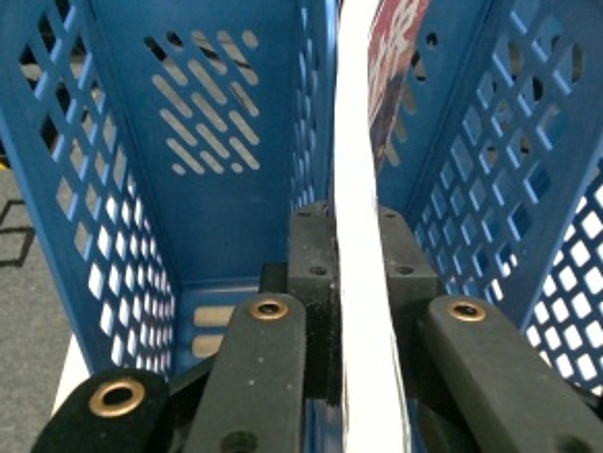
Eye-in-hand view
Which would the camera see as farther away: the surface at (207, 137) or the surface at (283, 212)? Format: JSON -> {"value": "surface at (283, 212)"}
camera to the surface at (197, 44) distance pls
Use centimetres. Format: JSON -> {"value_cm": 19.3}
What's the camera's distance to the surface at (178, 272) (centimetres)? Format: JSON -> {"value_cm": 33.1}
